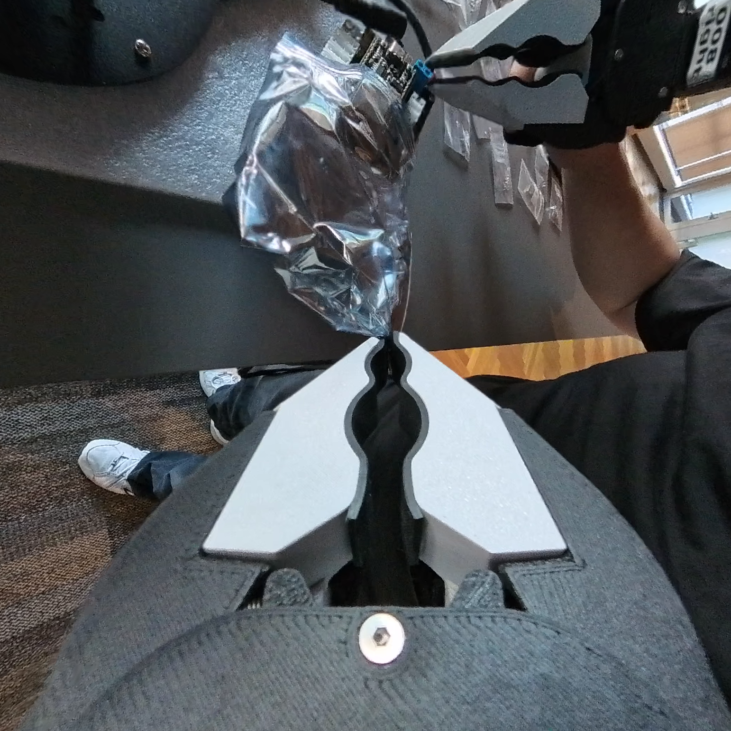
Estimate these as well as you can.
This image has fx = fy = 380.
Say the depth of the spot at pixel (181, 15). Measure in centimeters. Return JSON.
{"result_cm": 15.5}
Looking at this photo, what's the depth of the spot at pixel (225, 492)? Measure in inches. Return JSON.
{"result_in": 3.0}
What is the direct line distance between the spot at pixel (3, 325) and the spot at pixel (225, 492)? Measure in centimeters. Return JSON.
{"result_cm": 10.2}
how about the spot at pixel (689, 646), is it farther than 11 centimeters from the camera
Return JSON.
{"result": false}
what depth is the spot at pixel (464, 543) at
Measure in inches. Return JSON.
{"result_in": 2.5}
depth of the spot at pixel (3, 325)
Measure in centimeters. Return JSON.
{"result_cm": 12.5}
